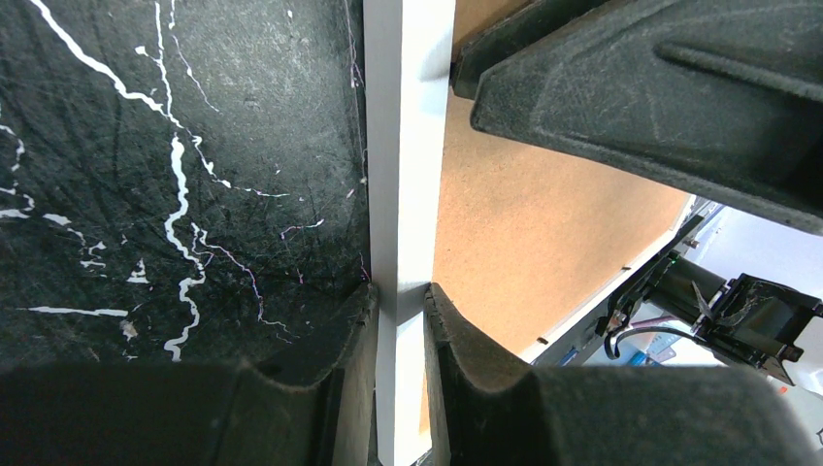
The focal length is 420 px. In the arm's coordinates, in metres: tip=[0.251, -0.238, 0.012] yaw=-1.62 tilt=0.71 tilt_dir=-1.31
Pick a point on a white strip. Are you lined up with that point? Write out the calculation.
White strip: at (409, 146)
Where the gripper would land if lowered vertically: (397, 287)
Error right in the picture: about -0.001 m
Error up in the picture: about 0.057 m
Picture right, in the arm's axes = (cos(yaw), sin(yaw)) = (cos(-1.62), sin(-1.62)) = (-0.049, -0.999)
Picture up, in the arm's axes = (-sin(yaw), cos(yaw)) = (0.999, -0.049)
Move = error right * picture right + error up * picture up = -0.001 * (-0.049, -0.999) + 0.057 * (0.999, -0.049) = (0.057, -0.002) m
Goal = tip + move = (0.251, -0.238) + (0.057, -0.002) = (0.308, -0.240) m
Distance to move = sqrt(0.057^2 + (-0.002)^2) = 0.057 m
Lined up (within 0.02 m)? 0.057 >= 0.02, so no
